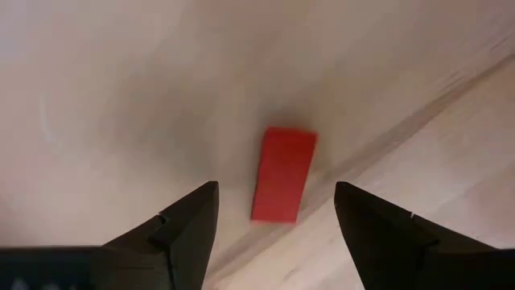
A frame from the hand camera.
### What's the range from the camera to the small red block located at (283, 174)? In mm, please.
Maybe 112 millimetres.

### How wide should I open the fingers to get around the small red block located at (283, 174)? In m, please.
Something like 0.021 metres.

